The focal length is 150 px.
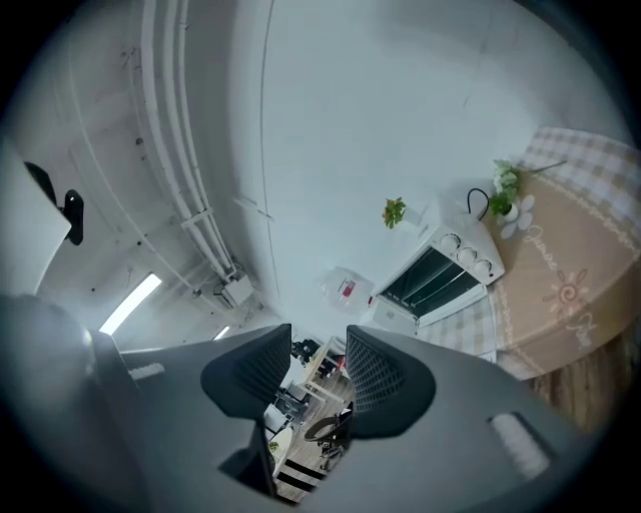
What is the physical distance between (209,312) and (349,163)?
4088 millimetres

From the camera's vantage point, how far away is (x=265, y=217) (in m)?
1.487

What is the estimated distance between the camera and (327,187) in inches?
35.17

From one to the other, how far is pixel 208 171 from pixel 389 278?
2339 millimetres

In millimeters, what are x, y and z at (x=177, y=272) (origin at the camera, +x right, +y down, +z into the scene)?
(-2464, 351, 2099)

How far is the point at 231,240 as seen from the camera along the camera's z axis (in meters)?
2.583

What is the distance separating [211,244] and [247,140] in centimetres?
141.8

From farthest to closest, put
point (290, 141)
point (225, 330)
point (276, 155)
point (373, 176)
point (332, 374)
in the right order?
point (225, 330) > point (332, 374) > point (276, 155) > point (290, 141) > point (373, 176)

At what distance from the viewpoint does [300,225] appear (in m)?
1.261

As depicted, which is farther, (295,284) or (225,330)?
(225,330)

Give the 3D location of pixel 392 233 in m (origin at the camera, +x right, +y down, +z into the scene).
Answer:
(0.435, -0.107, 0.833)

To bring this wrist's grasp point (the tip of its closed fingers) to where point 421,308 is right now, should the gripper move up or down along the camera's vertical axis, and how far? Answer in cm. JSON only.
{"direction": "down", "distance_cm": 19.2}

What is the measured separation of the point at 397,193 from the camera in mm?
679

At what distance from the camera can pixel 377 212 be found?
31.82 inches

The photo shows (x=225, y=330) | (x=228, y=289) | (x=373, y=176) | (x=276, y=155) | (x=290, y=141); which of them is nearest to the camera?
(x=373, y=176)

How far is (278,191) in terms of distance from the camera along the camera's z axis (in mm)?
1155

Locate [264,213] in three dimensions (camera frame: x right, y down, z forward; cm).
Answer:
(-53.3, -38.5, 146.0)

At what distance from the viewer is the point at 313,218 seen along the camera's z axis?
1.126 m

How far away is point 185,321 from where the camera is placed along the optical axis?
250.1 centimetres

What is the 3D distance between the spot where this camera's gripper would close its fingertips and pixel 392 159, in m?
0.763

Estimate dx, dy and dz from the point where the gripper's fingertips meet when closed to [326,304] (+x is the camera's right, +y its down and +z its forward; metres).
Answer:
(0.115, 0.636, 1.838)

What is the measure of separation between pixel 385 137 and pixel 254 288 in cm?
414.3

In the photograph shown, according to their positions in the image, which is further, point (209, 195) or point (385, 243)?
point (209, 195)

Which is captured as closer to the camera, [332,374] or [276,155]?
[276,155]

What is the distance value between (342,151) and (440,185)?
0.501 metres

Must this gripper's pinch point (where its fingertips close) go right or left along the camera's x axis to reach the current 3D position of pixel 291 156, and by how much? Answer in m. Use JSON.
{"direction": "left", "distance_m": 0.160}

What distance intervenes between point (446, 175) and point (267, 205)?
1.338 meters
